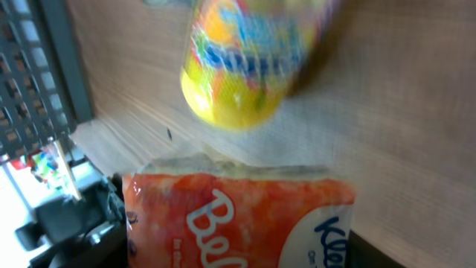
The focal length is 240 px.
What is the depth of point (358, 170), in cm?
13.6
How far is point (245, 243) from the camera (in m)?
0.06
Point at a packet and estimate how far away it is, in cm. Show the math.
Position in the image: (222, 213)
Edge pixels: (126, 210), (351, 210)
Apparent size = 351 - 126 = 225 px
Real size: about 6.2 cm
Distance = focal length * real size / apparent size = 240 * 6.2 / 225 = 6.6 cm
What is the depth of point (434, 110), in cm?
10.2
